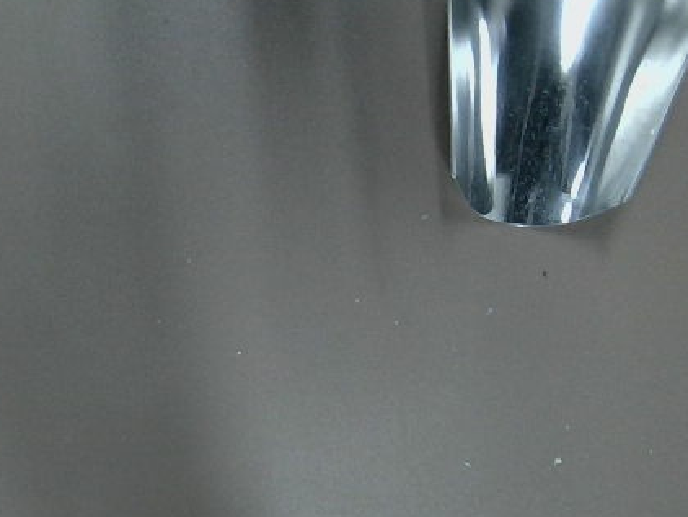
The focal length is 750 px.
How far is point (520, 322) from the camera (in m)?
0.314
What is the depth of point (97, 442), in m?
0.324
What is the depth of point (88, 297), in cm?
31.8
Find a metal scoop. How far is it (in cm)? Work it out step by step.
Location: (573, 39)
Edges: (450, 87), (677, 87)
Apparent size = 677 - 450 = 227 px
Real size ~ 8.3 cm
Distance from the camera = focal length * real size / apparent size = 750 * 8.3 / 227 = 27.4 cm
